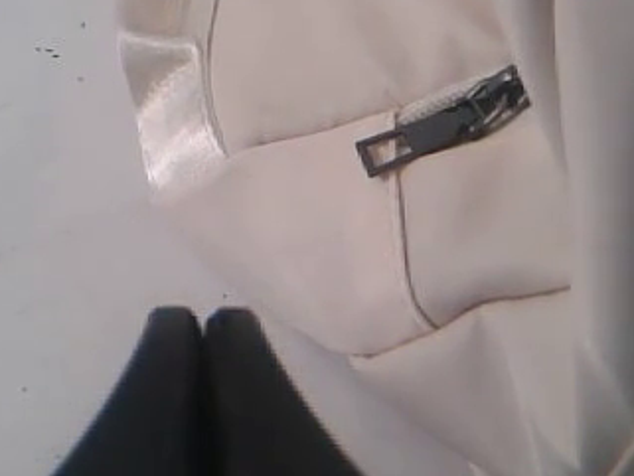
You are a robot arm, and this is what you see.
Q: nearer the camera? the spot at pixel (0, 123) or the spot at pixel (52, 429)
A: spot at pixel (52, 429)
Q: What's the range from the camera to the spot at pixel (0, 433) in m? Leave out the unit.
A: 0.227
Q: depth of the spot at pixel (125, 311)
Report lengths in m. Leave out the unit.
A: 0.247
Q: What is the direct line distance between the spot at pixel (0, 433) and the spot at pixel (52, 429) in m? Leave out the unit.
A: 0.012
Q: camera to the spot at pixel (540, 228) distance pls
Report lengths in m. Leave out the unit.
A: 0.178
Q: Please report the distance between the lens and the spot at pixel (372, 68). Report lengths in m. Leave out the unit.
A: 0.222
Q: distance camera the spot at pixel (38, 344)
Report lengths in m. Leave out the unit.
A: 0.240
